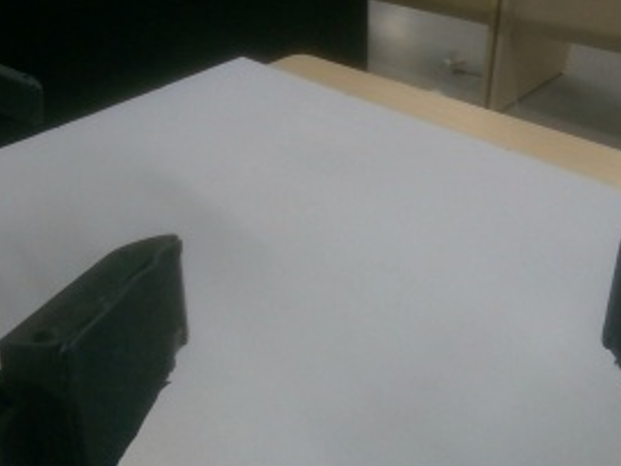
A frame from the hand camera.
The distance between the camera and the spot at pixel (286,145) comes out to forty-eight centimetres.
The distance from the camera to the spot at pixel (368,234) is thirty-six centimetres.
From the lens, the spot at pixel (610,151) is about forty-five centimetres away.
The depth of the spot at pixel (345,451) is twenty-four centimetres.
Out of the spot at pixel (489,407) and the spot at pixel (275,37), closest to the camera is the spot at pixel (489,407).
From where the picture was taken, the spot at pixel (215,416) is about twenty-six centimetres away.
